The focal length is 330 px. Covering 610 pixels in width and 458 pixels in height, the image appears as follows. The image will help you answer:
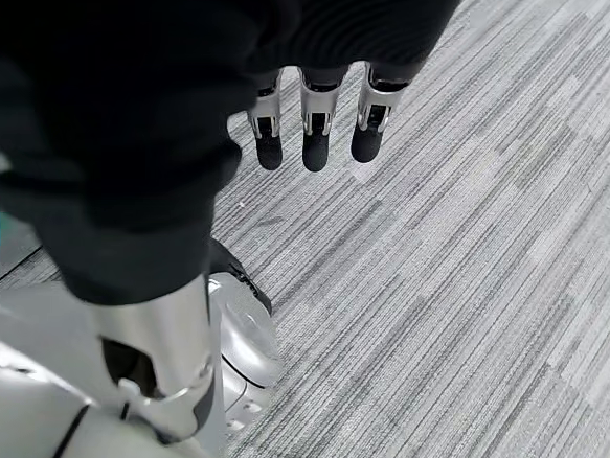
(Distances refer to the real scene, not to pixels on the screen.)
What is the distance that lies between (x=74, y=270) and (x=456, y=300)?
2.078ft

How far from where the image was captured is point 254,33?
2.30 inches

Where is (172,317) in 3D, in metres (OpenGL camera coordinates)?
(-0.035, -0.023, -0.084)

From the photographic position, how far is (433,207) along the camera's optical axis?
63.0cm

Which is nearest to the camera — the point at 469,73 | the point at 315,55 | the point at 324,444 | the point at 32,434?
the point at 315,55

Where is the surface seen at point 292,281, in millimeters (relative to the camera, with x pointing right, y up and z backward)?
(-22, -90, -555)

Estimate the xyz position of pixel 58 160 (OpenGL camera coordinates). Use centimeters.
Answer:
(-3.9, 1.1, -5.1)

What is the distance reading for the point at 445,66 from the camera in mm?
709

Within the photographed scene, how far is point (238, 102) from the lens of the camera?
2.52 inches

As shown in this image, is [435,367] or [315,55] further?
[435,367]

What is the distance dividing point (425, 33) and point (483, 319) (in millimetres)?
639

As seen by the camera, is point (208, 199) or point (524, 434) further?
point (524, 434)

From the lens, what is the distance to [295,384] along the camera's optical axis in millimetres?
522

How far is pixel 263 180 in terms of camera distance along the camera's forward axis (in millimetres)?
583

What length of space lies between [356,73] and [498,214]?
1.266 ft

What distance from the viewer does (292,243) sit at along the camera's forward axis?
56.9 cm

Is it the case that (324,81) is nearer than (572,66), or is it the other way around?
(324,81)

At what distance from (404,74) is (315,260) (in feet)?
1.632

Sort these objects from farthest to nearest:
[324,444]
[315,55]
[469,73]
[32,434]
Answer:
[469,73] → [324,444] → [32,434] → [315,55]

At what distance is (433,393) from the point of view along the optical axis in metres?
0.558

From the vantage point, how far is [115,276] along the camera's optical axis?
0.068m

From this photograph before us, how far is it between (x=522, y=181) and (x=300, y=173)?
0.433 m

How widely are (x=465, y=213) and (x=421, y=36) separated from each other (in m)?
0.632
